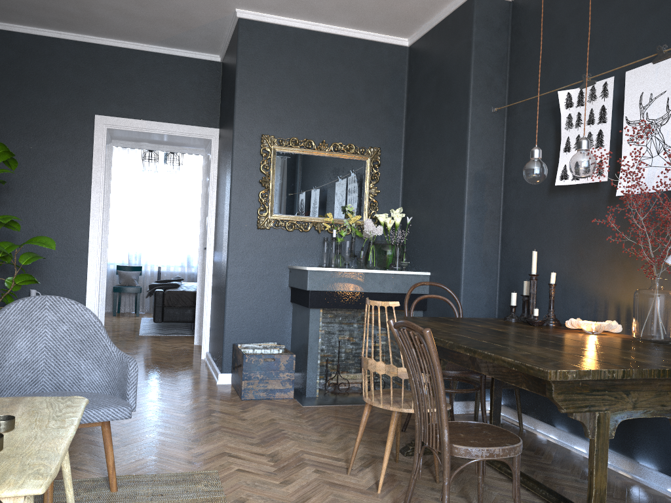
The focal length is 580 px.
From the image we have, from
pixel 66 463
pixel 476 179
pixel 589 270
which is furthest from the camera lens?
pixel 476 179

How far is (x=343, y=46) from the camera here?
495 cm

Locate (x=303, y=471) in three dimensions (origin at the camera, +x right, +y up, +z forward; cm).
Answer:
(-15, -102, 279)

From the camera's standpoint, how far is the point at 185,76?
5657 mm

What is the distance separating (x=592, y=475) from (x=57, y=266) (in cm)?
483

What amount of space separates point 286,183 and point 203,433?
2.22 m

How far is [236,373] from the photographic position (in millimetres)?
4391

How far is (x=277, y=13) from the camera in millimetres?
4684

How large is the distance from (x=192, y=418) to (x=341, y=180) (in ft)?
7.60

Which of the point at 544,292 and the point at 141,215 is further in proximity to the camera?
the point at 141,215

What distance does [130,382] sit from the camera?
2.39 metres

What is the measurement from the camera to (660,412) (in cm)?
208

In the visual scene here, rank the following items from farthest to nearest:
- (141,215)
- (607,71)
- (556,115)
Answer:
(141,215) > (556,115) > (607,71)

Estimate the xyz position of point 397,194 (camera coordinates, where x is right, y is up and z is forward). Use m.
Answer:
(0.54, 0.59, 5.11)

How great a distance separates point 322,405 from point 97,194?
9.77ft

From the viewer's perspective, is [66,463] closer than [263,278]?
Yes

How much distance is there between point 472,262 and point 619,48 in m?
1.60

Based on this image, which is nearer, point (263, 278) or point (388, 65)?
point (263, 278)

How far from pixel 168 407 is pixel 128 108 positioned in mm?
3051

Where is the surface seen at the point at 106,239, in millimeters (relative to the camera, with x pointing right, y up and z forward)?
(-2491, 233, 6320)

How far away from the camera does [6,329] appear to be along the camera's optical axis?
237cm

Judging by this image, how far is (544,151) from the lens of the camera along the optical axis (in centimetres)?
374

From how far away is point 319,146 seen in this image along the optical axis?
15.9 feet
